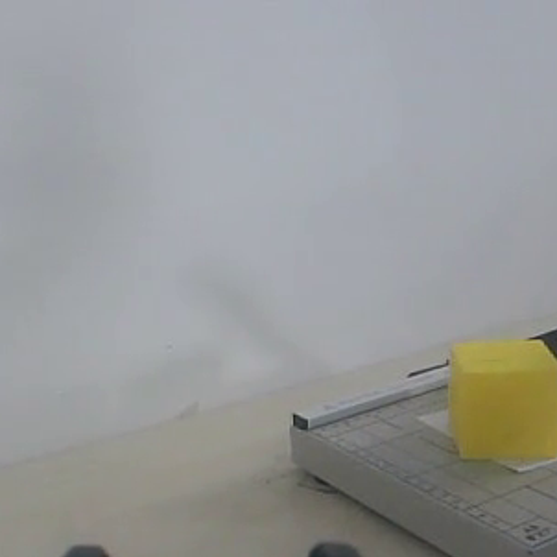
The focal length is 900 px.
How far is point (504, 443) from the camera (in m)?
0.583
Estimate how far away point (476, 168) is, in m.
0.845
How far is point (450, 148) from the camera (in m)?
0.822
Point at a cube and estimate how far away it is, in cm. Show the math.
Position in the image: (504, 382)
Endpoints: (507, 342), (507, 458)
Apparent size = 458 − 342 = 116 px
Physical size ≈ 7.8 cm
Distance = focal length × physical size / apparent size = 900 × 7.8 / 116 = 60.5 cm
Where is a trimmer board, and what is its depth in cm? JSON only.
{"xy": [533, 530], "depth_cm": 50.7}
